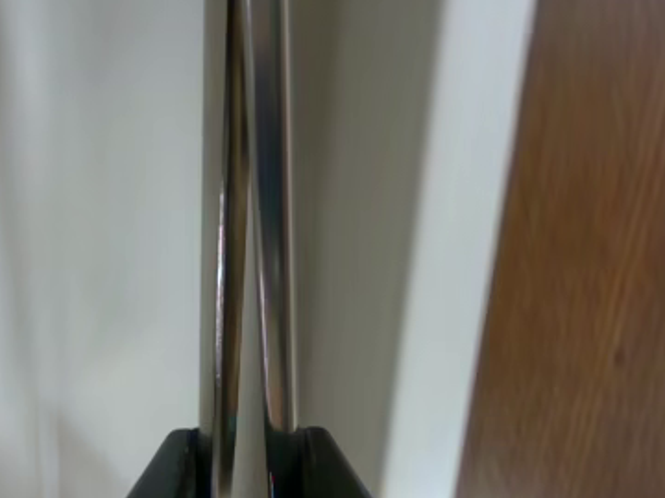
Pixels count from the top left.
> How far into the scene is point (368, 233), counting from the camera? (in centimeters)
About 17.0 cm from the camera.
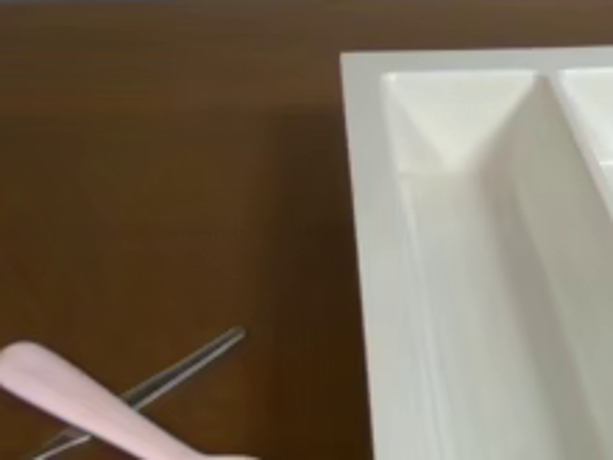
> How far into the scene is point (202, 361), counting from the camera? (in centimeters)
About 33.9 cm from the camera.
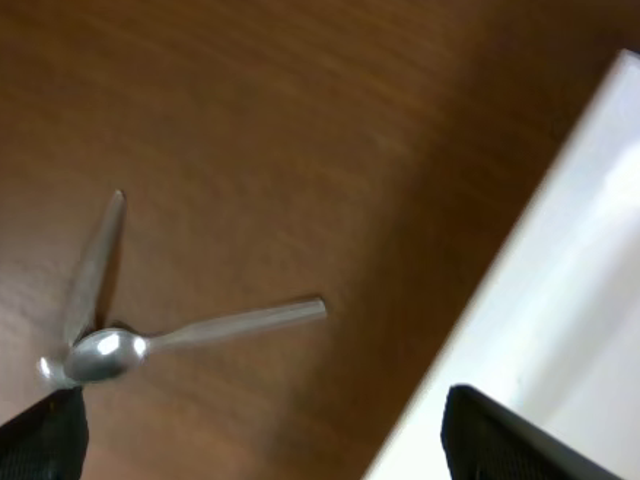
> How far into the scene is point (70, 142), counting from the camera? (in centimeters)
About 22.3 cm from the camera.
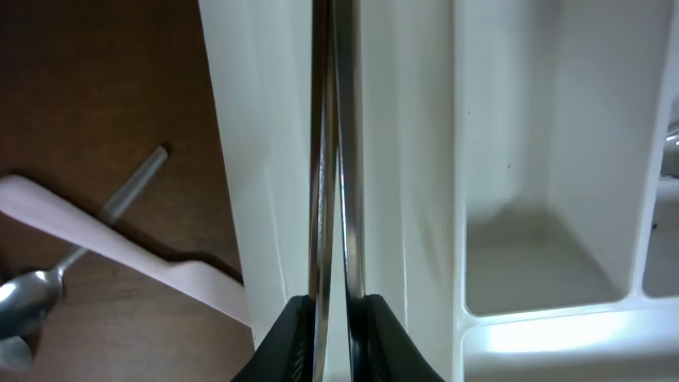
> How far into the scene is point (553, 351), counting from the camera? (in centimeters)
About 21.5 cm from the camera.
